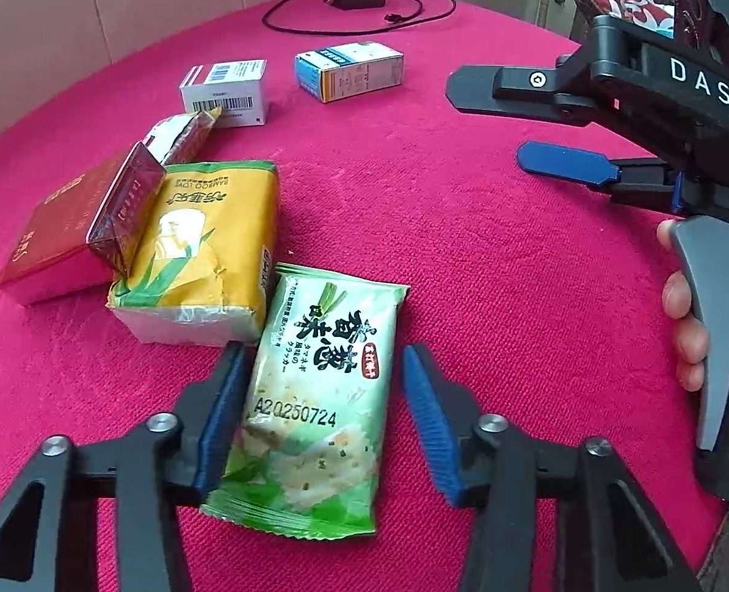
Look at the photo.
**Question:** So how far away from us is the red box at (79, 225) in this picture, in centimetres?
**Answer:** Roughly 9.5 cm.

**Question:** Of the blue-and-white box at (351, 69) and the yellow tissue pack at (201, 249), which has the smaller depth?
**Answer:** The yellow tissue pack sits closer.

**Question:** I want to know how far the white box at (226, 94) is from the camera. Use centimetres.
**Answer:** Approximately 18.0 cm.

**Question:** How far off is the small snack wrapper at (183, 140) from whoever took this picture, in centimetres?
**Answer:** That's 16.0 cm.

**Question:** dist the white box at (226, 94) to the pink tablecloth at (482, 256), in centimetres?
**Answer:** Close to 16.3 cm.

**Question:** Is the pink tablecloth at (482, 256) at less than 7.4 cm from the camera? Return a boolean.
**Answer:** False

